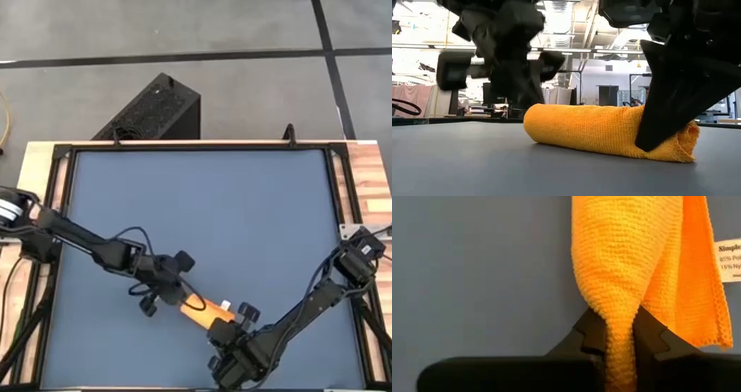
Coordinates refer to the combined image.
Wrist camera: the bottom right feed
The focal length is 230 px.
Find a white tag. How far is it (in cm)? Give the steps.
Pixel: (737, 260)
Edges: (735, 239), (740, 281)
Size in the image = √((740 − 735)² + (281 − 239)²) = 42 px
Actual size ≈ 2.3 cm
Depth = focal length × actual size ÷ size in the image = 230 × 2.3 ÷ 42 = 12.6 cm
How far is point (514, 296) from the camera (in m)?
0.11
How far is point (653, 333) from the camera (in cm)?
7.2
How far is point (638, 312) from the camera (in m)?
0.09
